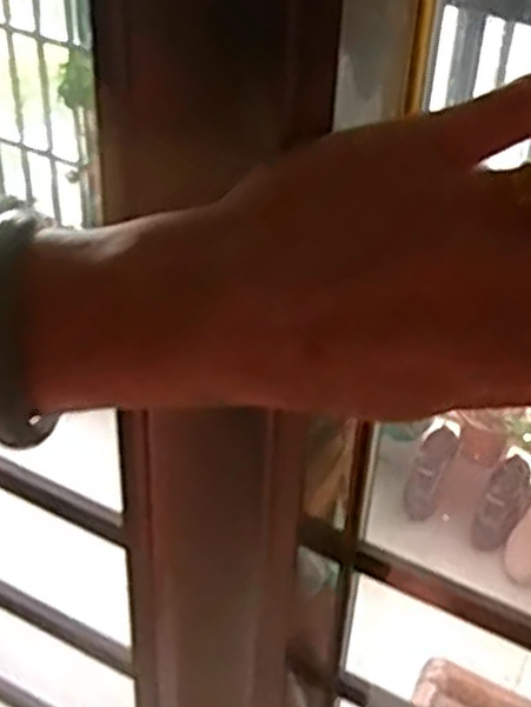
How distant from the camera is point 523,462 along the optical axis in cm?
197.0

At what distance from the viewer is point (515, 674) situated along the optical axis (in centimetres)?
164.6

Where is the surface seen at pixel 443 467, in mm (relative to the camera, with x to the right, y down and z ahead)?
(419, 265, 2045)

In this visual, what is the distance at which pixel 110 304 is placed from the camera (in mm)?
243

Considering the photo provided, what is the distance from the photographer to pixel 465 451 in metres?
2.02

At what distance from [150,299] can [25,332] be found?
35 millimetres

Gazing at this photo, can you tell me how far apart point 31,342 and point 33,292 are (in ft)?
0.05

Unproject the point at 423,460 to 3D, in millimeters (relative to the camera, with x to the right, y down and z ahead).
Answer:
(372, 248, 2046)

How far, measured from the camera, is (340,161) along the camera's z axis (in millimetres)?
223

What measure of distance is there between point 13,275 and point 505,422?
1857 mm

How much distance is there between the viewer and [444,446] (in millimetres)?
2044

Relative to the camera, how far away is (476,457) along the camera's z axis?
2014 mm

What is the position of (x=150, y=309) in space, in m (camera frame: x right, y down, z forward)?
(-0.029, -0.012, 0.241)

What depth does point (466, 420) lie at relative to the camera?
203.2 centimetres

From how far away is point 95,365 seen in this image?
0.25m
